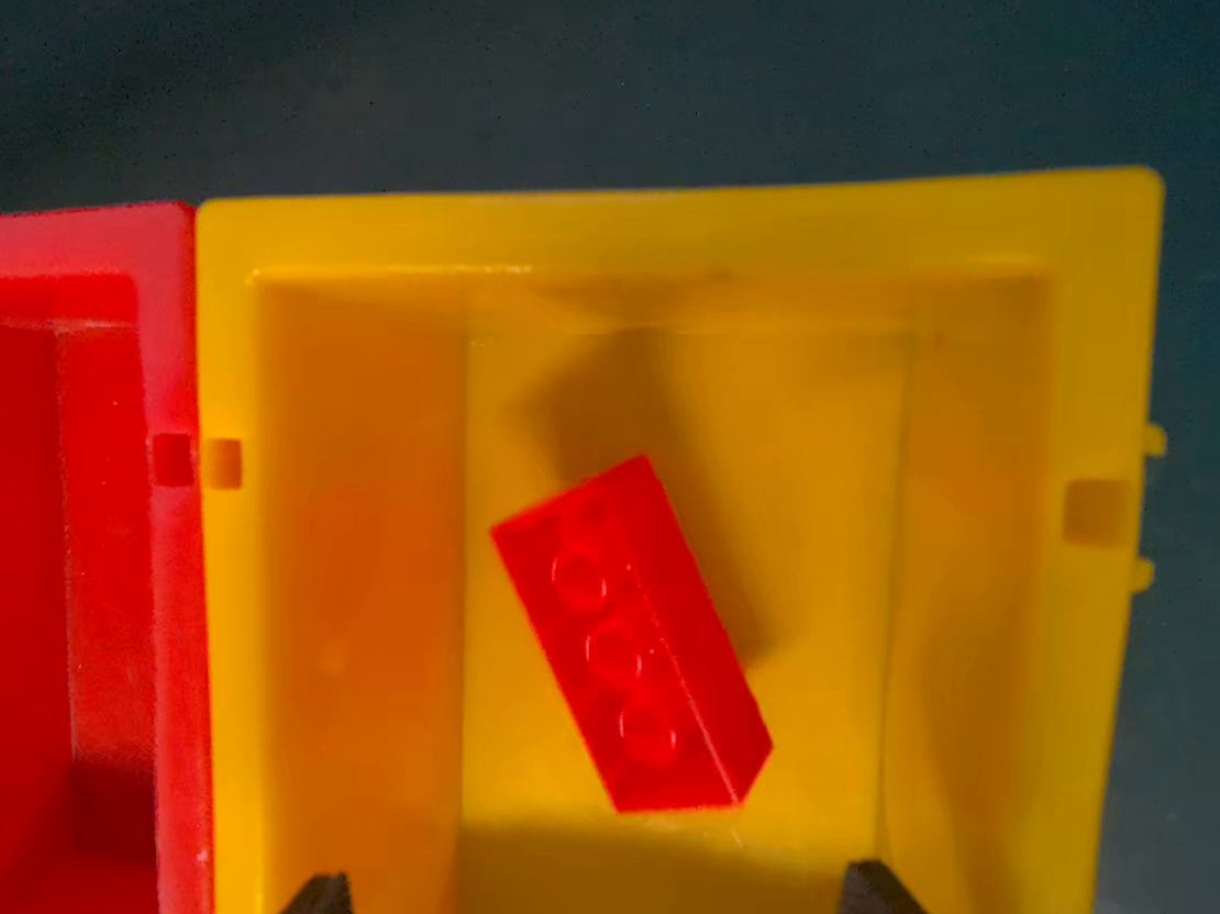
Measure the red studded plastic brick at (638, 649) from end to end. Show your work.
Real size ≈ 5.7 cm
Edges: (568, 492), (709, 807)
Size in pixels = sqrt((709 - 568)^2 + (807 - 492)^2) = 345 px
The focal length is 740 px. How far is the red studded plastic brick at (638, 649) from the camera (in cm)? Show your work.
Distance = focal length * real size / size in pixels = 740 * 5.7 / 345 = 12.2 cm
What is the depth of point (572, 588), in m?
0.131
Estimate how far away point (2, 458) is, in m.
0.190
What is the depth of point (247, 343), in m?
0.103
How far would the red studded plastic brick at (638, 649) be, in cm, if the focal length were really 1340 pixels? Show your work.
Distance = focal length * real size / size in pixels = 1340 * 5.7 / 345 = 22.1 cm
